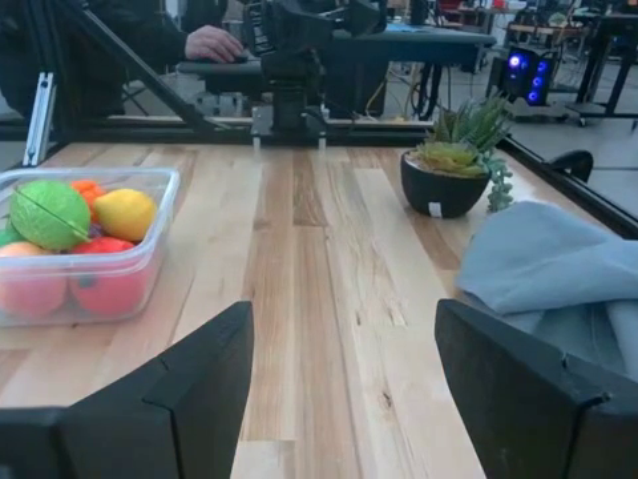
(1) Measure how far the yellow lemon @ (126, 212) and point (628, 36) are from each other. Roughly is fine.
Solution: Close to 17 ft.
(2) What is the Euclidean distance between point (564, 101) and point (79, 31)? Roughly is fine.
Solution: roughly 17 ft
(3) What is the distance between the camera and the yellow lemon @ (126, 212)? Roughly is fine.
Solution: 1 ft.
